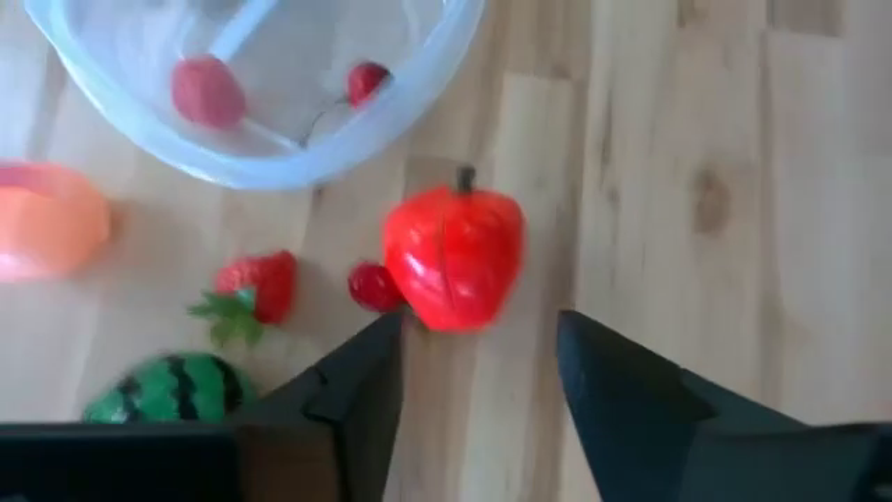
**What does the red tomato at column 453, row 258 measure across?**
58 millimeters.

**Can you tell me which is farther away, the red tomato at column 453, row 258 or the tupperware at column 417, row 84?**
The tupperware.

